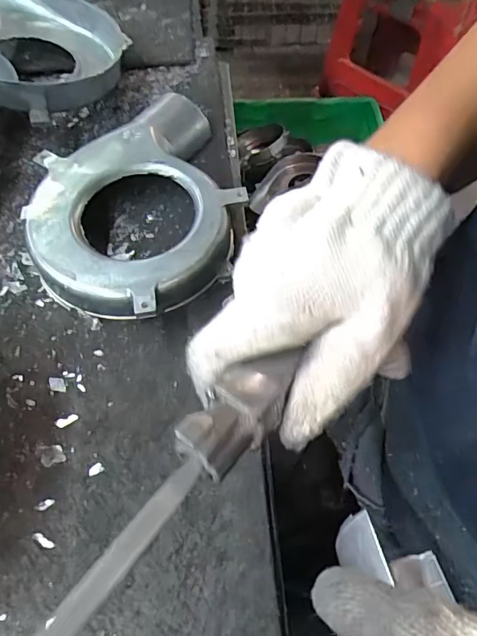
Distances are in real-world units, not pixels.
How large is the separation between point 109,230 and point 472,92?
0.255 metres

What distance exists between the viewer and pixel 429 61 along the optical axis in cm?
104.7

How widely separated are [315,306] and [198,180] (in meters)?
0.195

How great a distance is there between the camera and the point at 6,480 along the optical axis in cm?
27.8

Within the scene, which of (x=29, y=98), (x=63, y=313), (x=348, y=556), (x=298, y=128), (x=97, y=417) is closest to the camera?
(x=348, y=556)

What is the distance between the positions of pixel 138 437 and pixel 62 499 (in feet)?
0.174

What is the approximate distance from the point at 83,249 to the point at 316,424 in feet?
0.679

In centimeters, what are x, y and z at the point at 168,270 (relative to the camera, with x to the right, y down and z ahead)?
(-4.5, -3.1, 31.5)

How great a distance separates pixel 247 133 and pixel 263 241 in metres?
0.974

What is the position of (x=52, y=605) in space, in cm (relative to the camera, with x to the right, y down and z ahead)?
(-9.5, 14.6, 24.7)

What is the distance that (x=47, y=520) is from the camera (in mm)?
267

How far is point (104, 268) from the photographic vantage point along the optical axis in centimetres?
31.5

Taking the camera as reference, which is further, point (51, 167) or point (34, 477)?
point (51, 167)

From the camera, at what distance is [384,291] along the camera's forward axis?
0.192 m

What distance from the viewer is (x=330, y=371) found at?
7.71 inches

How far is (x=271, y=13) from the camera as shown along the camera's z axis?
130.2cm

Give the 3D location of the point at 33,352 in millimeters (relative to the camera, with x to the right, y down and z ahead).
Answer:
(-135, 23, 320)

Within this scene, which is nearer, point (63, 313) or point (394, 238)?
point (394, 238)

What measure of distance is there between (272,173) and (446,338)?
0.873m

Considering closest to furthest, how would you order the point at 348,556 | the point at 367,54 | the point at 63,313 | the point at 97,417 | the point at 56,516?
1. the point at 348,556
2. the point at 56,516
3. the point at 97,417
4. the point at 63,313
5. the point at 367,54

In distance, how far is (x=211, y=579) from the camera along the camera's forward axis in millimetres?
250

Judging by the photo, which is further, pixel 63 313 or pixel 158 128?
pixel 158 128

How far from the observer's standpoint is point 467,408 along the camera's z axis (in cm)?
24.3
